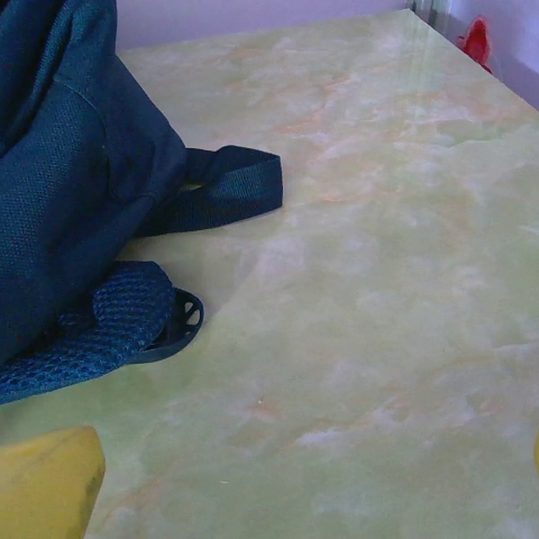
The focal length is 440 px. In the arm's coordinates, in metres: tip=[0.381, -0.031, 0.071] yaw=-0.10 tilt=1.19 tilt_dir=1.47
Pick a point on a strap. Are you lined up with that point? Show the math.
Strap: pixel (222, 185)
Going straight down, the gripper lands at: (321, 516)
Gap right in the image ≈ -0.044 m
Gap up in the image ≈ 0.142 m
Image right, in the arm's axes = (cos(yaw), sin(yaw)) = (cos(-0.10), sin(-0.10)) = (0.995, -0.100)
Image up, in the arm's axes = (-sin(yaw), cos(yaw)) = (0.100, 0.995)
Move = gap right × image right + gap up × image up = -0.044 × (0.995, -0.100) + 0.142 × (0.100, 0.995) = (-0.030, 0.146) m
New position = tip + move = (0.381, -0.031) + (-0.030, 0.146) = (0.351, 0.115) m
Length of the move = √((-0.030)² + 0.146²) = 0.149 m
Lined up (within 0.02 m)? 0.149 ≥ 0.02, so no
